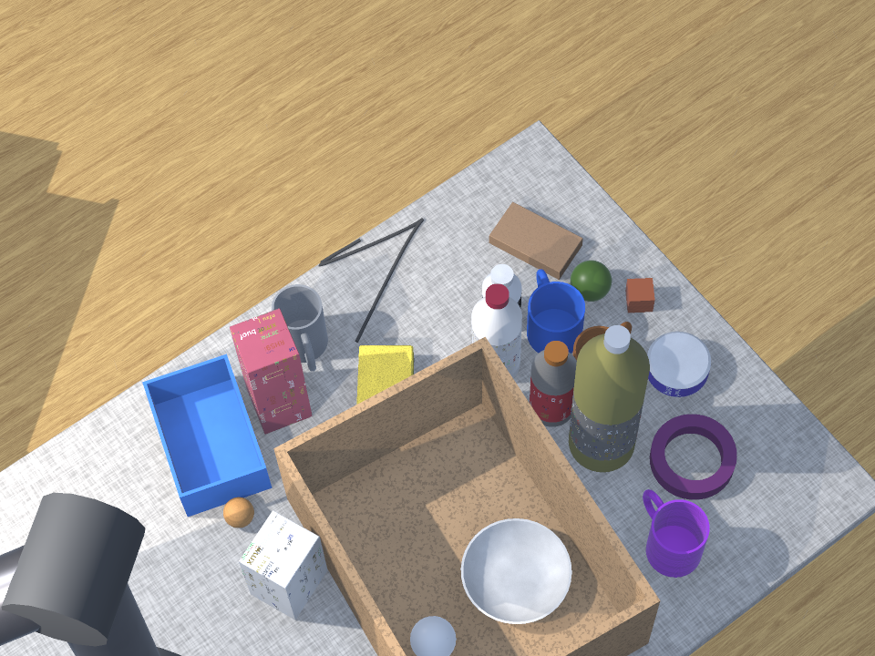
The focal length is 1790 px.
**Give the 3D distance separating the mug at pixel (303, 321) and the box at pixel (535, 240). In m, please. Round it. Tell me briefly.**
0.3 metres or so.

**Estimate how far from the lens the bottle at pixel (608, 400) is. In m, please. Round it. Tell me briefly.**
Around 2.1 metres.

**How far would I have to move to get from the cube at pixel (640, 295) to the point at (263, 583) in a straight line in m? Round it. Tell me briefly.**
They're about 0.6 metres apart.

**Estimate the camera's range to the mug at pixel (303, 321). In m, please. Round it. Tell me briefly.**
About 2.4 metres from the camera.

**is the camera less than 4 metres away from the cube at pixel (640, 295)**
yes

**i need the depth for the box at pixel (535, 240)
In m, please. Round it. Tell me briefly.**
Its depth is about 2.5 metres.

